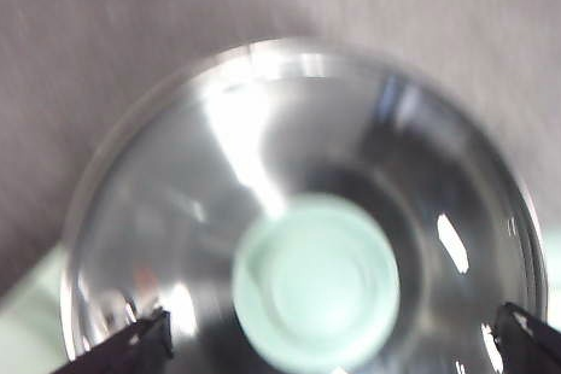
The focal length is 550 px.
Q: Along the approach axis only, how far from the fingertips to the lid near 332,235? A rough figure will do.
A: 27 millimetres.
Q: In the wrist view, how should the gripper be shifted to sit in line with the lid near 332,235? A rough figure will do.
A: Left by 2 millimetres, up by 9 millimetres.
